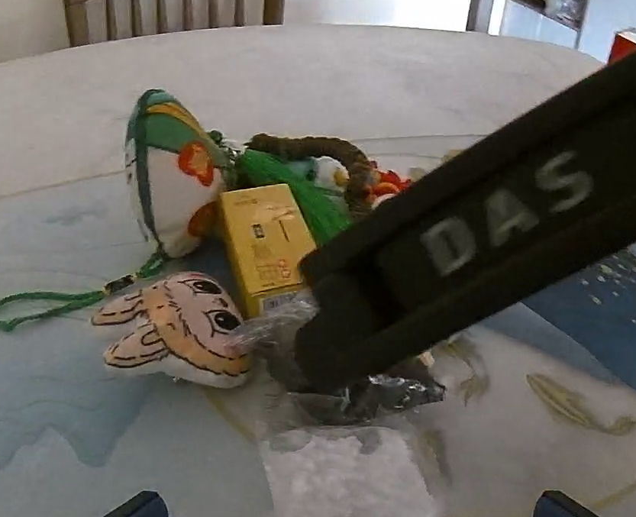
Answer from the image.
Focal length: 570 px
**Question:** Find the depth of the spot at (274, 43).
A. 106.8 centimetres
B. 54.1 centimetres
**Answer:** B

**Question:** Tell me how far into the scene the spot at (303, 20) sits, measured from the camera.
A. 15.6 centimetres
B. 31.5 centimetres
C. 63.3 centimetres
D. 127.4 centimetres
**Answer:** D

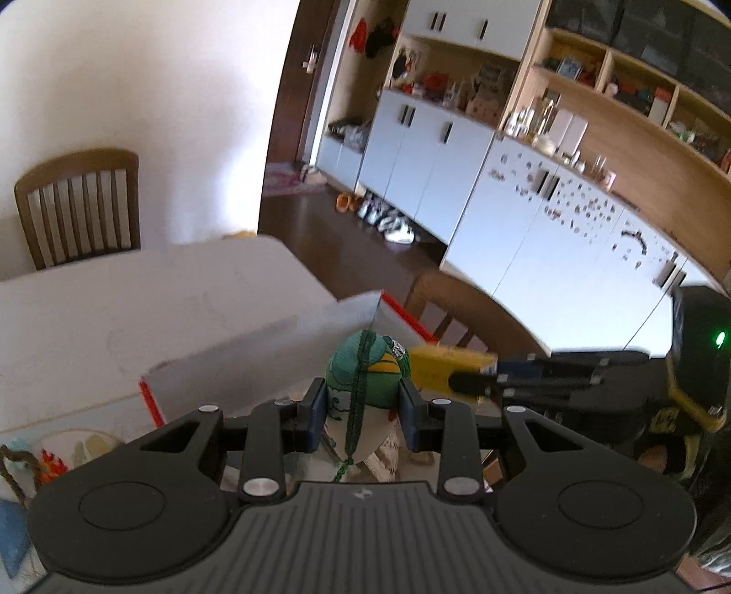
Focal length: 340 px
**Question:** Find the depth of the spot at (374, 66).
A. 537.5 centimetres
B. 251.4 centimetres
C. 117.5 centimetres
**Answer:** B

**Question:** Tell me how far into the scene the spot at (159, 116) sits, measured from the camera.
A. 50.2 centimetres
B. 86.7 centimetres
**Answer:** B

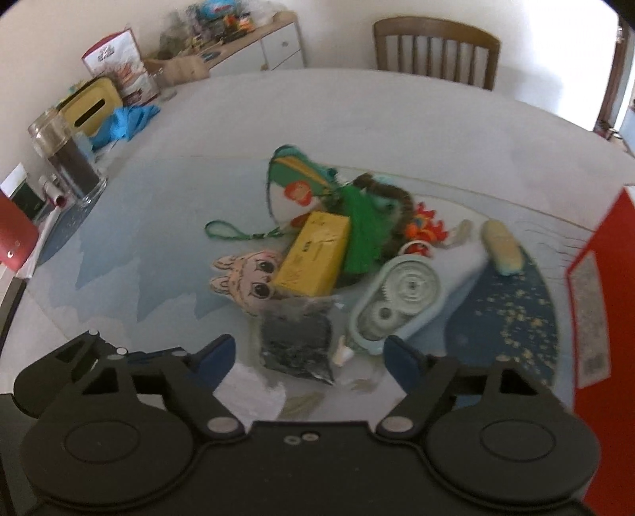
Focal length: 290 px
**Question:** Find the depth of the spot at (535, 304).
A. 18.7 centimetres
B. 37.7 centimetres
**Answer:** A

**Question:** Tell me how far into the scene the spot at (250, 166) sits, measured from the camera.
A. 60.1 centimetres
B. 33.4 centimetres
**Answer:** B

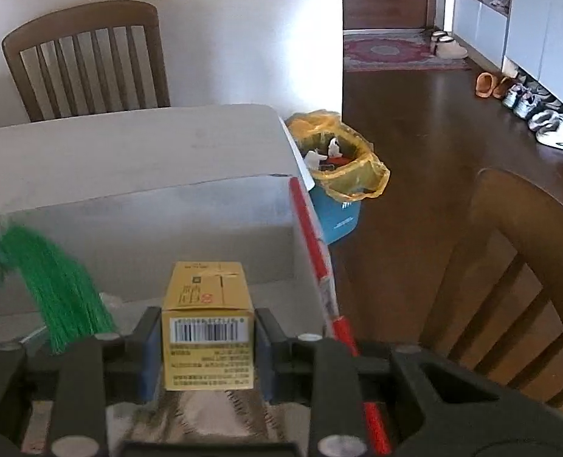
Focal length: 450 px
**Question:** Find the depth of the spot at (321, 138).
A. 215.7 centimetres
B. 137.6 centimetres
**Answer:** B

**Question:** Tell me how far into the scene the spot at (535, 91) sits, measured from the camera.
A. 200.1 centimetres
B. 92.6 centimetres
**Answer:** A

